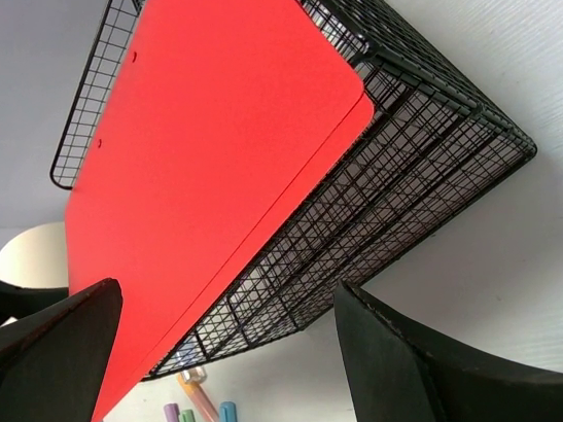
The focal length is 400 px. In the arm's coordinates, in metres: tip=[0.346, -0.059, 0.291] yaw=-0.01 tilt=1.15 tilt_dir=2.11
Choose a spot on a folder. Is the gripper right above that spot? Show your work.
Folder: pixel (213, 166)
Where the gripper would land: (492, 267)
Gap right in the image ≈ -0.042 m
Gap up in the image ≈ 0.055 m
Image right, in the arm's axes = (cos(yaw), sin(yaw)) = (cos(-0.01), sin(-0.01)) = (1.000, -0.010)
Image up, in the arm's axes = (-sin(yaw), cos(yaw)) = (0.010, 1.000)
Move = gap right × image right + gap up × image up = -0.042 × (1.000, -0.010) + 0.055 × (0.010, 1.000) = (-0.041, 0.055) m
Goal = tip + move = (0.346, -0.059) + (-0.041, 0.055) = (0.305, -0.004) m
Distance to move = √((-0.041)² + 0.055²) = 0.069 m
Lined up (within 0.02 m)? 0.069 ≥ 0.02, so no
